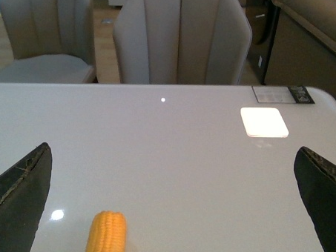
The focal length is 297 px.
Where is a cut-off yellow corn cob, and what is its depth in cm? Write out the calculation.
Pixel: (106, 237)
Endpoints: (88, 236), (126, 240)
Span in pixels = sqrt((126 - 88)**2 + (240 - 236)**2) = 38 px
Actual span ~ 4.9 cm
Distance from the camera = focal length * actual span / span in pixels = 297 * 4.9 / 38 = 38.3 cm
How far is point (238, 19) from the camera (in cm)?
95.0
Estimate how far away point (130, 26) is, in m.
0.988
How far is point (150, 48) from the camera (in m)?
1.030
